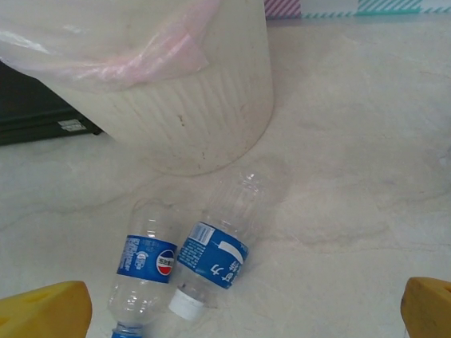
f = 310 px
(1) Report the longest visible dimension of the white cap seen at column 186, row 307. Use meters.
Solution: 0.031
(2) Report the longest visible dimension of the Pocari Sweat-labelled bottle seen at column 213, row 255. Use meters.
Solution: 0.183
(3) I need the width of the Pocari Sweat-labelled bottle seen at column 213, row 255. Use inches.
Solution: 2.4
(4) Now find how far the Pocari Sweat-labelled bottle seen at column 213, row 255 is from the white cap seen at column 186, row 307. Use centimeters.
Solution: 5.8
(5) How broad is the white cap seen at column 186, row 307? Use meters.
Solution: 0.020
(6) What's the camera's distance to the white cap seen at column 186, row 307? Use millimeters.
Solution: 300
